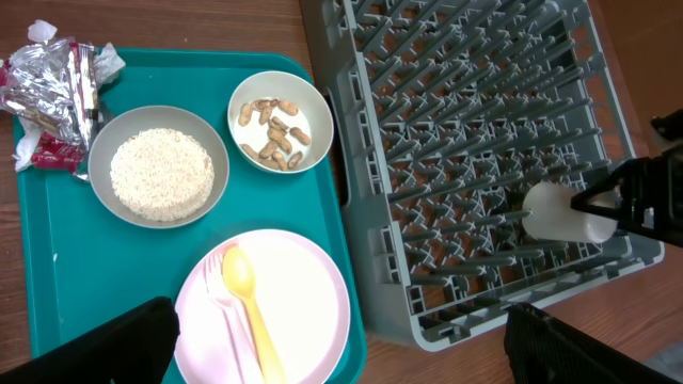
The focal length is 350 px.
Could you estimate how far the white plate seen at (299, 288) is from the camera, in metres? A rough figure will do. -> around 0.39 metres
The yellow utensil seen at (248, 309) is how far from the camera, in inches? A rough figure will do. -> around 14 inches
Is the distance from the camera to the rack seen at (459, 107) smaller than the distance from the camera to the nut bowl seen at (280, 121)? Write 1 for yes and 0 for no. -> 0
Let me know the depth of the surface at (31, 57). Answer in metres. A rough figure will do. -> around 0.29 metres
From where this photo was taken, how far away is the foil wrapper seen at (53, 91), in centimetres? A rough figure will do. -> around 29 centimetres
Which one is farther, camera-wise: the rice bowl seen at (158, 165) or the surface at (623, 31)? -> the surface at (623, 31)
